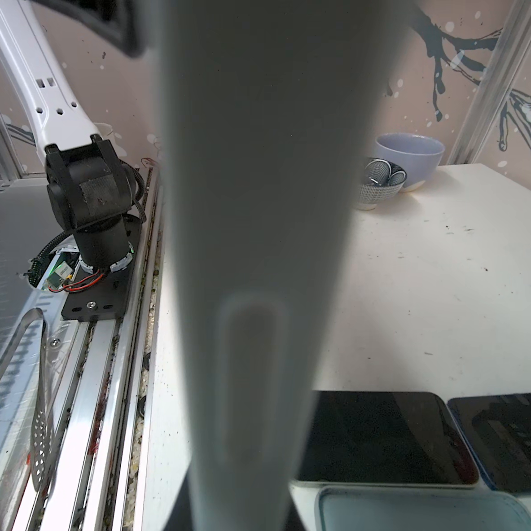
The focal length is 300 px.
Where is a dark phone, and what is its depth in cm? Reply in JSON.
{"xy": [383, 438], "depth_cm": 25.0}
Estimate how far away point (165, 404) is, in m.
0.281
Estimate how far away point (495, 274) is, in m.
0.411
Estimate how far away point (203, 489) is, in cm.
6.8
